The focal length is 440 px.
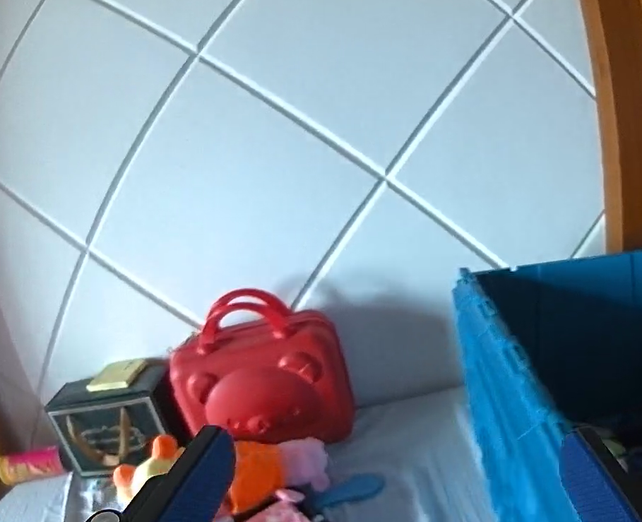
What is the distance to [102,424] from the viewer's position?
71.5cm

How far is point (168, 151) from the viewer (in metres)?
0.75

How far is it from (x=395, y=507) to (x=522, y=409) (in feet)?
1.22

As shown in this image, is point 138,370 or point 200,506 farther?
point 138,370

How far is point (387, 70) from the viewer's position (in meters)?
0.72

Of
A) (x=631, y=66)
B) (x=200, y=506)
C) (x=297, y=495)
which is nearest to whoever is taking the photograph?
(x=200, y=506)

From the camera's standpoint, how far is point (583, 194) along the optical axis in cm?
77.1

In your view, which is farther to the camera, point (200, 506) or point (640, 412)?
point (640, 412)

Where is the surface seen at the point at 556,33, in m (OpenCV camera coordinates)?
(0.443, -0.476, 0.698)

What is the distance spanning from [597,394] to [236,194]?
28.07 inches

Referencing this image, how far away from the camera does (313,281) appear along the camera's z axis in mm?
806

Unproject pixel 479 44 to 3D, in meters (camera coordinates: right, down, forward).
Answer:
(0.276, -0.416, 0.710)

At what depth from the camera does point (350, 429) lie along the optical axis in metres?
0.72

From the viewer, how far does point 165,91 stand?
0.72m

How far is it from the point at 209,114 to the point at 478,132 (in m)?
0.49

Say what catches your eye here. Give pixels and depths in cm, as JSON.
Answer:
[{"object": "glossy red bear case", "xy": [265, 382], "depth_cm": 66.0}, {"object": "scattered toys", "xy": [265, 503], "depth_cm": 54.4}]

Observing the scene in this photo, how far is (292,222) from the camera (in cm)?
78.2

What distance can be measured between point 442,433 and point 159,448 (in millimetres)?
470
